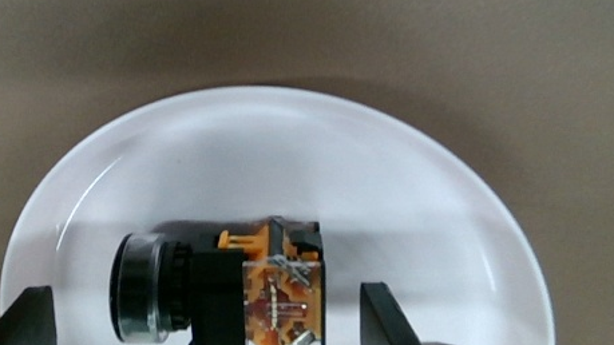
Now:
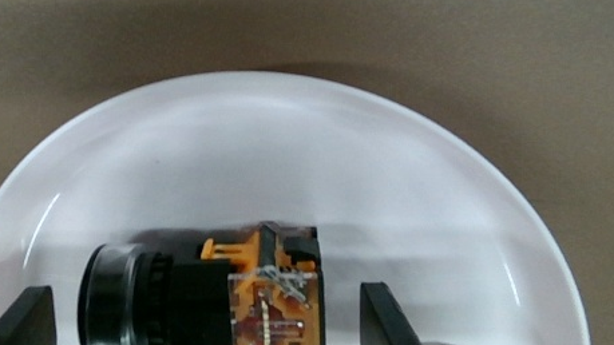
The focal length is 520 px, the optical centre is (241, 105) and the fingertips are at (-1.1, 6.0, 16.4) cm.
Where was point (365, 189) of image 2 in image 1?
[362, 187]
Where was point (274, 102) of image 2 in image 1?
[282, 111]
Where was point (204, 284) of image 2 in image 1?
[221, 270]
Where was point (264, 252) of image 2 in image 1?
[273, 242]
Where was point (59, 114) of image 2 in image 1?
[85, 111]
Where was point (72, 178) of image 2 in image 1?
[103, 174]
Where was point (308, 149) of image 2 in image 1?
[311, 151]
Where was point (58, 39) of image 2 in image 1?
[75, 32]
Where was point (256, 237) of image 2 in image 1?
[265, 230]
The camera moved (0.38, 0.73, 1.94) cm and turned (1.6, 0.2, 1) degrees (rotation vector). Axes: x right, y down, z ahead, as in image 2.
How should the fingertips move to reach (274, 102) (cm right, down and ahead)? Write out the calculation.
Same point in image 1: (282, 111)
Lens distortion: small
Corrected for the turn = (282, 111) rotated by (-1.6, -0.2, -1) degrees = (280, 125)
Disparity in y = 125 - 102 = 23 px
Pixels from centre = 125 - 105 = 20 px
Depth = (focal length * move down - pixels from centre * move ahead) / disparity = (520 * 0.73 - 20 * 1.94) / 23 = (379.6 - 38.8) / 23 = 340.8 / 23 = 14.8 cm
Right of the camera = (x - centre x) * depth / focal length = (274 - 241) * 14.8 / 520 = 0.9 cm
Down from the camera = (y - centre y) * depth / focal length = (102 - 105) * 14.8 / 520 = -0.1 cm
Offset = (right, down, depth) - fingertips = (0.9, -0.1, 14.8) - (-1.1, 6.0, 16.4) = (2.0, -6.1, -1.6) cm
Would the fingertips close on that exact spot? no
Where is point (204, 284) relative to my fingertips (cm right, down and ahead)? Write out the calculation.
Same point in image 1: (221, 270)
Lens distortion: small
Corrected for the turn = (221, 270) rotated by (-1.6, -0.2, -1) degrees = (222, 286)
Disparity in x = 222 - 204 = 18 px
Pixels from centre = 222 - 241 = -19 px
Depth = (focal length * move right - pixels from centre * move ahead) / disparity = (520 * 0.38 - (-19) * 1.94) / 18 = (197.6 - (-36.86)) / 18 = 234.46 / 18 = 13.0 cm
Right of the camera = (x - centre x) * depth / focal length = (204 - 241) * 13.0 / 520 = -0.9 cm
Down from the camera = (y - centre y) * depth / focal length = (284 - 105) * 13.0 / 520 = 4.5 cm
Offset = (right, down, depth) - fingertips = (-0.9, 4.5, 13.0) - (-1.1, 6.0, 16.4) = (0.2, -1.5, -3.4) cm
Would the fingertips close on that exact spot? maybe
